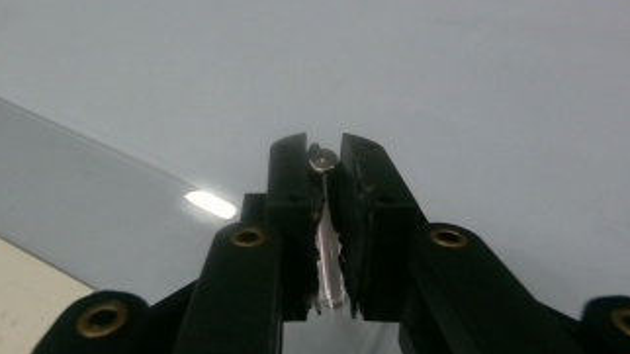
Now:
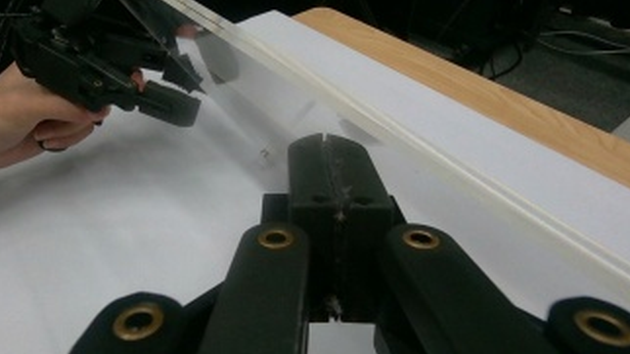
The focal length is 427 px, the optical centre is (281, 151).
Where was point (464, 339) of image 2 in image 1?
on the gripper
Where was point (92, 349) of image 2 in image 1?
on the gripper
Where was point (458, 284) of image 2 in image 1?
on the gripper
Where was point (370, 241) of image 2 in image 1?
on the gripper
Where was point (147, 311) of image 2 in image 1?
on the gripper
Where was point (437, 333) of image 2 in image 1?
on the gripper
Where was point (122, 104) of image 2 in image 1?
out of view
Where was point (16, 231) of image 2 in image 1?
out of view
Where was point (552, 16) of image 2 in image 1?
out of view
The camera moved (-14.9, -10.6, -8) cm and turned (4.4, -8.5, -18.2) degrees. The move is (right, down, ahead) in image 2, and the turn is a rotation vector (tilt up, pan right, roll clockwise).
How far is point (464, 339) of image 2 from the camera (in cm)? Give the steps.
Same point in image 1: it moves with the camera, so can't triangulate
Depth by eye ~ 5.1 cm
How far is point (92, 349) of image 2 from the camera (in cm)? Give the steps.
Same point in image 1: it moves with the camera, so can't triangulate
Depth by eye ~ 5.2 cm
